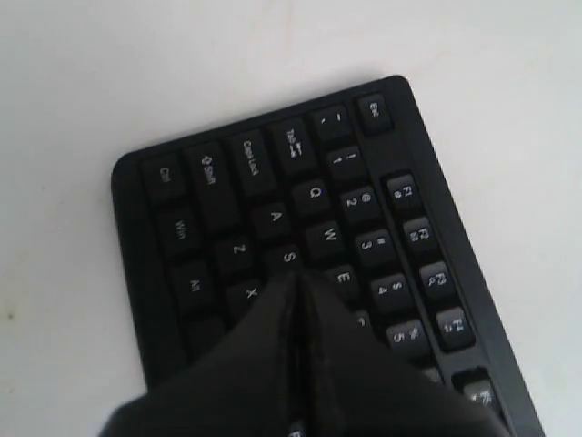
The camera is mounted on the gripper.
Input: Tell me if point (390,418) is beyond 90 millimeters from the camera.
A: No
B: Yes
Output: A
Input: I'm trying to figure out if point (455,357) or point (482,38) is closer to the camera. Which?
A: point (482,38)
B: point (455,357)
Output: B
Input: What is the depth value of point (233,257)?
A: 185 millimeters
B: 340 millimeters
Output: A
Input: Tell me the distance from the viewpoint to point (16,21).
A: 226 millimeters
B: 563 millimeters
C: 356 millimeters
Output: A
Input: What distance is there between point (455,357) and point (482,38)?
A: 222 millimeters
B: 151 millimeters
Output: B
